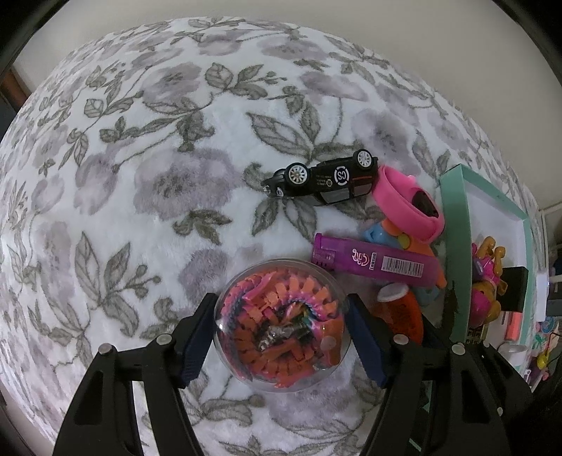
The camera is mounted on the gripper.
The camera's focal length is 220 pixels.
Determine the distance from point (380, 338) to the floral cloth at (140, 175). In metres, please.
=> About 0.172 metres apart.
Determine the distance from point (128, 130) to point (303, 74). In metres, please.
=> About 0.168 metres apart.
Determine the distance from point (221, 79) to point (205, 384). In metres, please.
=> About 0.239 metres apart.
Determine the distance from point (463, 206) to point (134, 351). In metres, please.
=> About 0.232 metres apart.
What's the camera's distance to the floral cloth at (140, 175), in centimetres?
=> Looks like 12.5 centimetres.
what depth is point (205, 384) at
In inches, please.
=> 4.2 inches from the camera.
